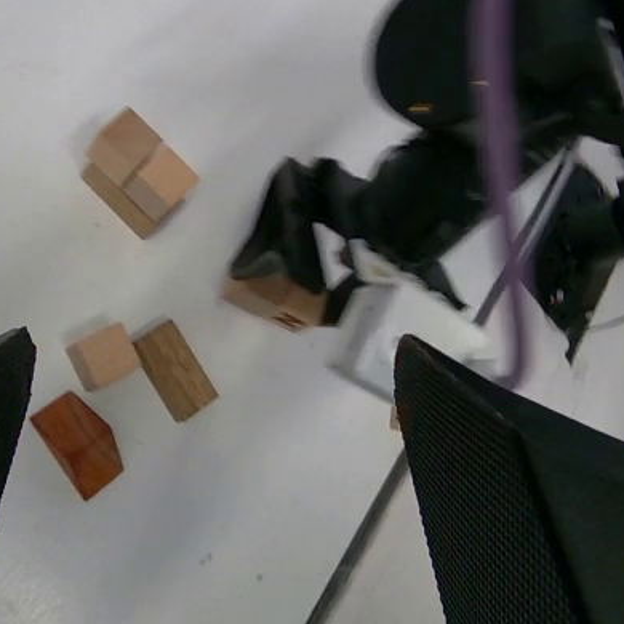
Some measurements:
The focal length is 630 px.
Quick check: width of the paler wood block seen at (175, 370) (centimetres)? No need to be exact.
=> 3 centimeters
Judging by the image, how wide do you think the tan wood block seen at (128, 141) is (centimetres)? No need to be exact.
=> 4 centimeters
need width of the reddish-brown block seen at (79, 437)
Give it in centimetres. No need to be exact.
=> 3 centimeters
